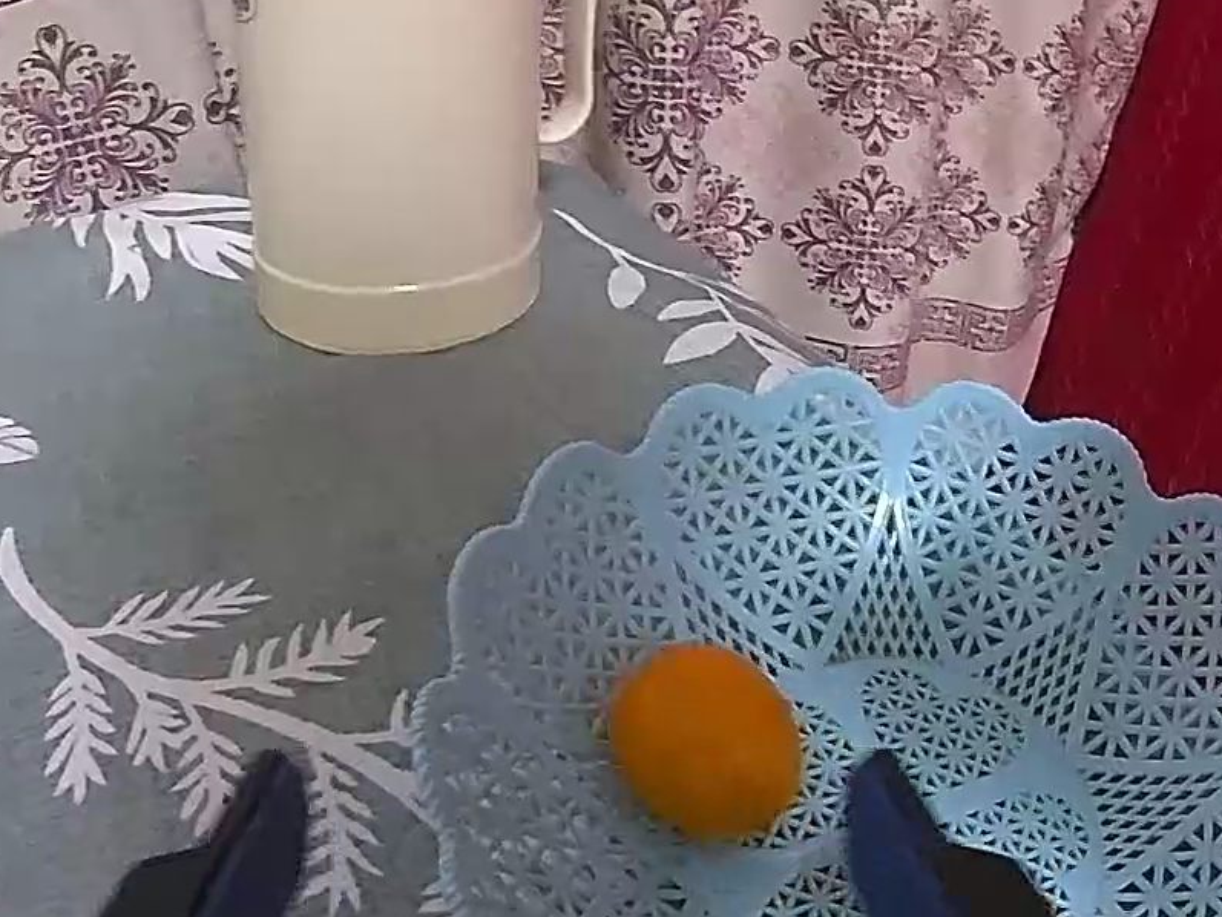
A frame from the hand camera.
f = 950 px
Prompt: If the cream thermos at x=387, y=89 and the large orange at x=704, y=741 were packed into a tray keeping their left-to-right order from the photo, which end would the large orange at x=704, y=741 go in, right or left?
Response: Right

Prompt: If every pixel's y were replaced by height minus y, which side would the cream thermos at x=387, y=89 land on, right or left?
Response: Left

